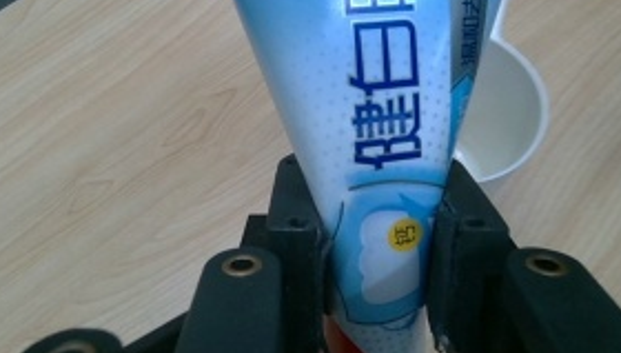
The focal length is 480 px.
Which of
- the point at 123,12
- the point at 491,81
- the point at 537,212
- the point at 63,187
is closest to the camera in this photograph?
the point at 491,81

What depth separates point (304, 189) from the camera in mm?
91

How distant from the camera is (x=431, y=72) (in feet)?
0.25

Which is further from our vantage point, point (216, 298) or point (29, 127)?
point (29, 127)

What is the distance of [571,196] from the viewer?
27.9 cm

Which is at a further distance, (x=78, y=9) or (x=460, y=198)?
(x=78, y=9)

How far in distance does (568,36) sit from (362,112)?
30.9cm

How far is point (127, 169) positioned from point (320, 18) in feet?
0.87

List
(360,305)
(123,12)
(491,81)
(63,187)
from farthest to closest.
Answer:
(123,12)
(63,187)
(491,81)
(360,305)

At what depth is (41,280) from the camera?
0.28 m

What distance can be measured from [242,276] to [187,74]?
0.29 metres

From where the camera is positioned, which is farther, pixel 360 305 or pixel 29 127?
pixel 29 127

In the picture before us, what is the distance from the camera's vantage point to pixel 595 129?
0.29 m

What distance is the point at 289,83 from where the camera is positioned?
0.08 meters

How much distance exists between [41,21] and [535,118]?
13.93 inches

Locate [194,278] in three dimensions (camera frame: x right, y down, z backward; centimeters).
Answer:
(-6.7, 5.8, -27.9)

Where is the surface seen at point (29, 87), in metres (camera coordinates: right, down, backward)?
(-0.198, -0.063, -0.339)

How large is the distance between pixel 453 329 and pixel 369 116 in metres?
0.04

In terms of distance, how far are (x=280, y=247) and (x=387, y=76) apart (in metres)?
0.03

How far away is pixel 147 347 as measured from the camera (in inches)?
2.64

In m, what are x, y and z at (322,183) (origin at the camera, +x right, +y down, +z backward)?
(0.002, 0.001, -0.082)

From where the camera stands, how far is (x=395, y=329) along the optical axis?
0.09 m

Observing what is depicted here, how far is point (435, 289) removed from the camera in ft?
0.28
